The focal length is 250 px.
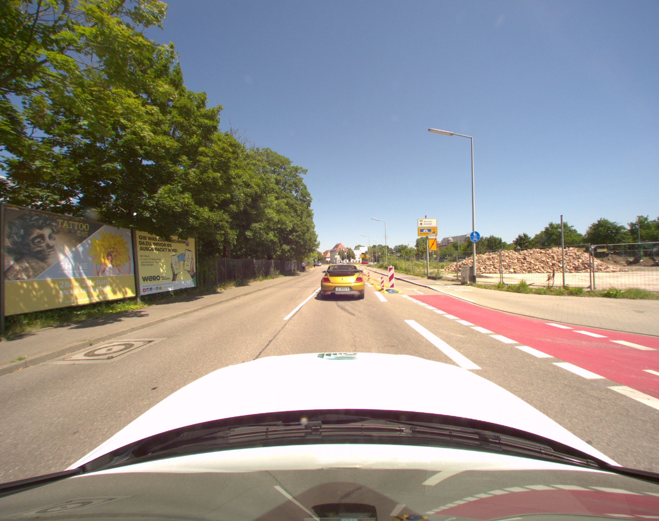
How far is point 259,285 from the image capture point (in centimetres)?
1754

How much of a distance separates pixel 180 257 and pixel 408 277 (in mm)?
18708

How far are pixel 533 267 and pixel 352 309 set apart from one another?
23563 mm

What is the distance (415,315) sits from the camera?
23.2 feet

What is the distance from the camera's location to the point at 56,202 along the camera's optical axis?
8.28 metres

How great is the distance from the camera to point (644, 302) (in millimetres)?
8215

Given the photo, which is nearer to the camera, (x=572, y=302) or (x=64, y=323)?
(x=64, y=323)

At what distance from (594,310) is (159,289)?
1562cm

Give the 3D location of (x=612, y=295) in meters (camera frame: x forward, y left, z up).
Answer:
(9.20, -10.37, -1.34)

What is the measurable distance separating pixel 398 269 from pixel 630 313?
27.1 metres

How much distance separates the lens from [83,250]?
7.67 m

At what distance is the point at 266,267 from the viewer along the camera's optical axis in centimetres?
2551

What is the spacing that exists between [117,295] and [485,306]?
1276cm

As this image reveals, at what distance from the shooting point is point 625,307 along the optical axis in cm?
745

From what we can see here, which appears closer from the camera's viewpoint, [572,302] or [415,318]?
[415,318]

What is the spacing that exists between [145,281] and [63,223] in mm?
3402

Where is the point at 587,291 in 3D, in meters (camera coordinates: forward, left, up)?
(9.95, -10.21, -1.31)

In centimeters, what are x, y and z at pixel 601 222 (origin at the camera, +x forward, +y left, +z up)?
(6134, -6664, 882)

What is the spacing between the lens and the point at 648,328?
5480mm

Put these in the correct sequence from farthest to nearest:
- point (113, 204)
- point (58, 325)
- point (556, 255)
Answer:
point (556, 255) > point (113, 204) > point (58, 325)

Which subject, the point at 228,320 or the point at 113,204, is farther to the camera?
the point at 113,204

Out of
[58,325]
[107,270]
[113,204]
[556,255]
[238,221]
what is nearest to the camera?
[58,325]

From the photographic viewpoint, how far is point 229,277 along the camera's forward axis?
1721 centimetres
